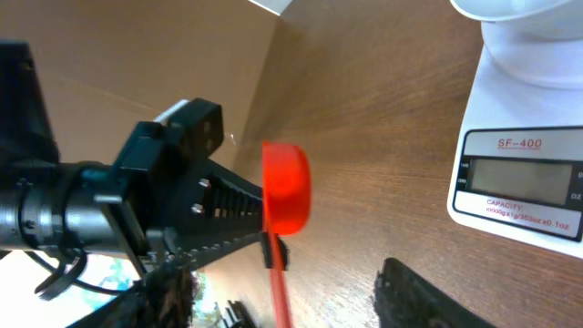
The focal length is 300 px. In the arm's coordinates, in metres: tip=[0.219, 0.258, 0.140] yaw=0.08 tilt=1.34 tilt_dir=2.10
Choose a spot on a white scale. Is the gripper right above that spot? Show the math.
White scale: at (515, 199)
Going straight down, the gripper lands at: (545, 316)
Offset right in the image: about 0.018 m (measured in the arm's xy plane; from this camera angle, the point appears left of the landing spot)
Offset up in the image: about 0.055 m
Image right, in the arm's axes = (cos(yaw), sin(yaw)) = (cos(0.08), sin(0.08)) = (0.997, 0.080)
Image up, in the arm's axes = (-sin(yaw), cos(yaw)) = (-0.080, 0.997)
Move = offset right * image right + offset up * image up = 0.018 * (0.997, 0.080) + 0.055 * (-0.080, 0.997) = (0.014, 0.056) m
New position = tip + move = (0.219, 0.258) + (0.014, 0.056) = (0.233, 0.314) m
Length of the move = sqrt(0.014^2 + 0.056^2) = 0.058 m
Lined up (within 0.02 m)? 0.058 >= 0.02, so no
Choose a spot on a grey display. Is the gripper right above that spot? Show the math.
Grey display: at (535, 181)
Going straight down, the gripper lands at: (545, 316)
Offset right in the image: about 0.032 m (measured in the arm's xy plane; from this camera angle, the point appears left of the landing spot)
Offset up in the image: about 0.059 m
Image right, in the arm's axes = (cos(yaw), sin(yaw)) = (cos(0.08), sin(0.08)) = (0.997, 0.080)
Image up, in the arm's axes = (-sin(yaw), cos(yaw)) = (-0.080, 0.997)
Move = offset right * image right + offset up * image up = 0.032 * (0.997, 0.080) + 0.059 * (-0.080, 0.997) = (0.027, 0.061) m
New position = tip + move = (0.219, 0.258) + (0.027, 0.061) = (0.246, 0.319) m
Length of the move = sqrt(0.027^2 + 0.061^2) = 0.067 m
Lined up (within 0.02 m)? 0.067 >= 0.02, so no
